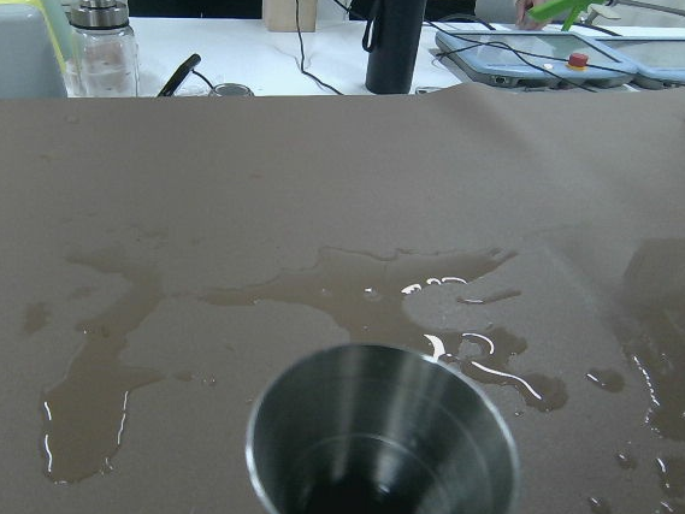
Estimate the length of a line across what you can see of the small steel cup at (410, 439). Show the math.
Real span ~ 4.9 cm
Opposite edges: (246, 439), (513, 439)
Apparent span = 513 - 246 = 267 px
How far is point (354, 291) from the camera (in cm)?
31.1
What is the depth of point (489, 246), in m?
0.357
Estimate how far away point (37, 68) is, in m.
0.522
